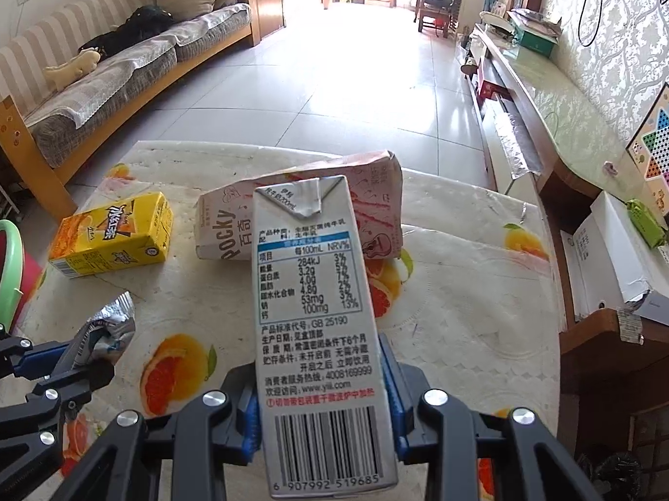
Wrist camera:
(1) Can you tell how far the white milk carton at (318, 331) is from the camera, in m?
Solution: That's 0.086 meters.
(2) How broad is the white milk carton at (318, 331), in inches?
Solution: 1.4 inches or so.
